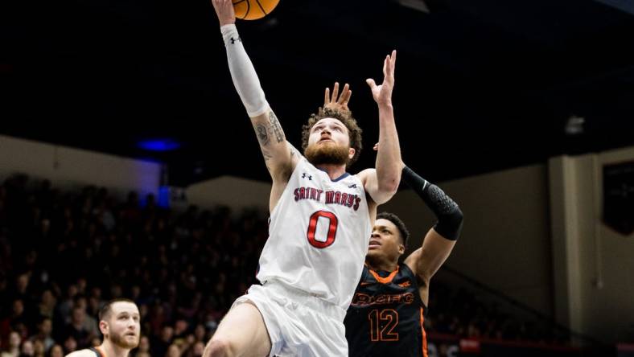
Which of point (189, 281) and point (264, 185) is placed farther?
point (264, 185)

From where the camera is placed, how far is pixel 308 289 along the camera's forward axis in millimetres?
3967

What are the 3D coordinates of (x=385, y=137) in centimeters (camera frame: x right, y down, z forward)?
(36, -22, 411)

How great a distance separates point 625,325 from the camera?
18828 mm

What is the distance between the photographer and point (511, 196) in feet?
71.3

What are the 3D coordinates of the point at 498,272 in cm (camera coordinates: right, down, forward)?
(509, 263, 2188)

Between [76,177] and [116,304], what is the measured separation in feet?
41.7

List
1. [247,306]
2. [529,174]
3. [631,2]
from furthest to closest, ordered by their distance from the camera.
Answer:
[529,174]
[631,2]
[247,306]

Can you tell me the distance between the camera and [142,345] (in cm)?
1089

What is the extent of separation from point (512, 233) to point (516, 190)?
122 centimetres

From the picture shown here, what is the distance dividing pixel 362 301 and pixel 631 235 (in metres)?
15.7

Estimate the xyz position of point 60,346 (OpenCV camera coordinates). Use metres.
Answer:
(-3.35, 2.20, 10.17)

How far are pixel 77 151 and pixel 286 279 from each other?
1559 cm

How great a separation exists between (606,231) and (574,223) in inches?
35.1

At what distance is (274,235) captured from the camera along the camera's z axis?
414 centimetres

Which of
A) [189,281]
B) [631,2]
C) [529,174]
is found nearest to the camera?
[631,2]

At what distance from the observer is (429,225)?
22.7 metres

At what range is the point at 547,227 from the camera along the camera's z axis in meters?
20.8

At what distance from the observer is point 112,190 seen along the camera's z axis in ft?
62.0

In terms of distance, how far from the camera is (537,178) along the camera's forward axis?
21.1m

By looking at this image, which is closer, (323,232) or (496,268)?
(323,232)

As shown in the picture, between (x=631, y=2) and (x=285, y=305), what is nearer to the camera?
(x=285, y=305)

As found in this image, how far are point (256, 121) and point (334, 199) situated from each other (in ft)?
1.93
